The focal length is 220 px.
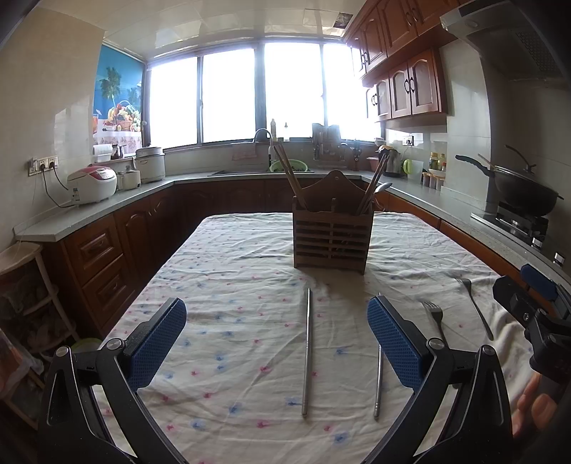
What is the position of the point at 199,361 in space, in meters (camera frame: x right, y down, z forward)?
(-0.089, 0.151, 0.219)

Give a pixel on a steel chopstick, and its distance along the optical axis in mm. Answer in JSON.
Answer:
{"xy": [307, 353], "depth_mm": 233}

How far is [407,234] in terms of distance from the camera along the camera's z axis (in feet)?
1.842

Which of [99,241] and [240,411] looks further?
[99,241]

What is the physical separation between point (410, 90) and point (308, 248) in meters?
1.396

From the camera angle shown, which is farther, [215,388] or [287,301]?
[287,301]

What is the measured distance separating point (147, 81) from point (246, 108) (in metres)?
1.298

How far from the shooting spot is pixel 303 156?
194.2 centimetres

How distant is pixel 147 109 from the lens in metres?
1.922

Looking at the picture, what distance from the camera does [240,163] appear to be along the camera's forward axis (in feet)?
6.586

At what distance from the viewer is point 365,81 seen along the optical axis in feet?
5.105

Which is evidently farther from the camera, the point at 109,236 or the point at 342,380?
the point at 109,236

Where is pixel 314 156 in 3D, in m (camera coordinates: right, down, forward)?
(0.346, -0.678, 1.813)

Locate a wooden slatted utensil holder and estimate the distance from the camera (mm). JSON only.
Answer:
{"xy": [331, 238], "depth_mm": 390}

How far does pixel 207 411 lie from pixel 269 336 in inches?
5.05

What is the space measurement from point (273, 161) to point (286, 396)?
6.143ft

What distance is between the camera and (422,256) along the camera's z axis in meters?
0.438

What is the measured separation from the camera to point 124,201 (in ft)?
3.199

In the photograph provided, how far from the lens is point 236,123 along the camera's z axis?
2.077 meters

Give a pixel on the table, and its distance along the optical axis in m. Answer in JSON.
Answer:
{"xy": [221, 250], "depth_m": 0.506}
